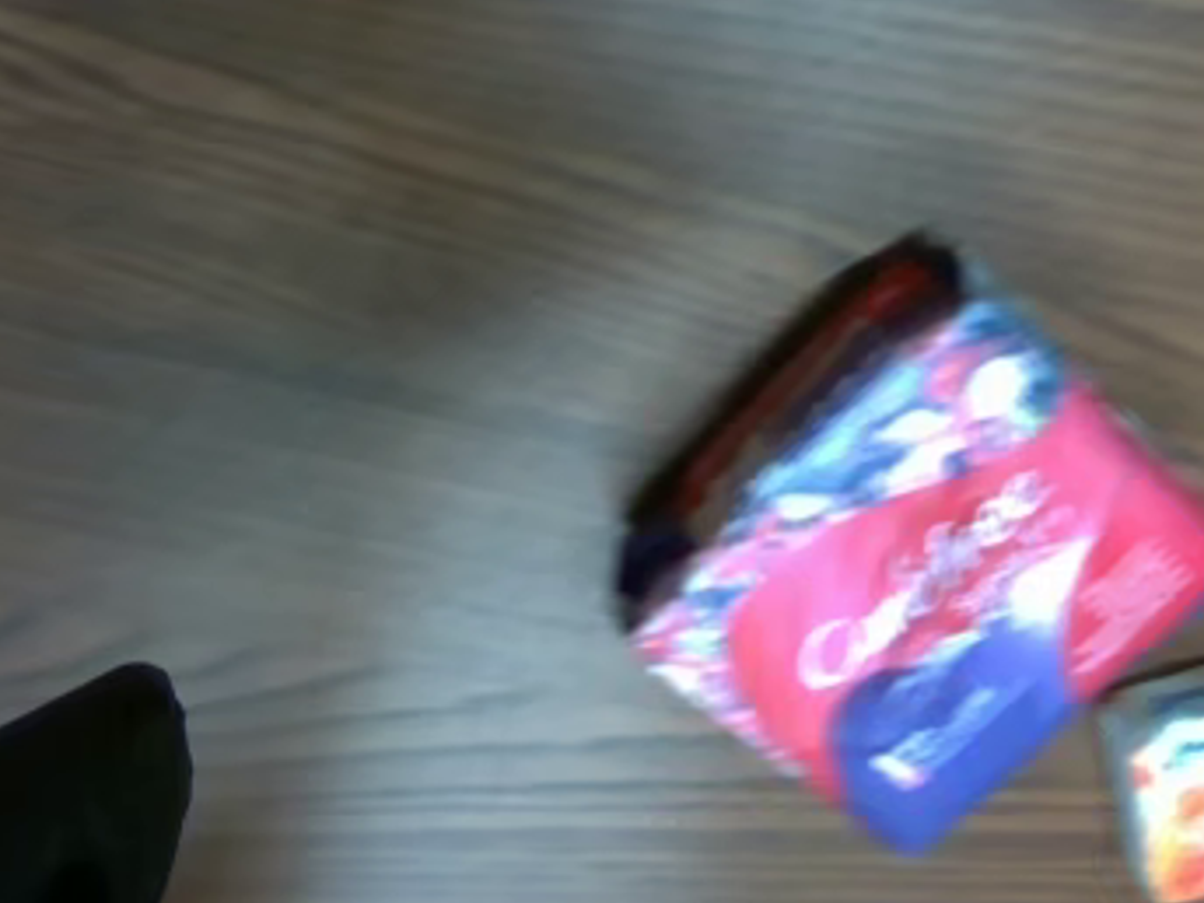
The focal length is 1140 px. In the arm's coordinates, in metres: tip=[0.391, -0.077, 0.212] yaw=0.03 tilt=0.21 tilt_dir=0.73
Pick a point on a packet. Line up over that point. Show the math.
Packet: pixel (922, 540)
Going straight down, the gripper lands at: (624, 197)
Error right in the image ≈ 0.066 m
Error up in the image ≈ -0.072 m
Image right, in the arm's axes = (cos(yaw), sin(yaw)) = (cos(0.03), sin(0.03)) = (1.000, 0.030)
Image up, in the arm's axes = (-sin(yaw), cos(yaw)) = (-0.030, 1.000)
Move = error right × image right + error up × image up = 0.066 × (1.000, 0.030) + (-0.072) × (-0.030, 1.000) = (0.068, -0.070) m
New position = tip + move = (0.391, -0.077) + (0.068, -0.070) = (0.459, -0.147) m
Length of the move = √(0.068² + (-0.070)²) = 0.098 m
Lined up to begin with (within 0.02 m)? 0.098 ≥ 0.02, so no
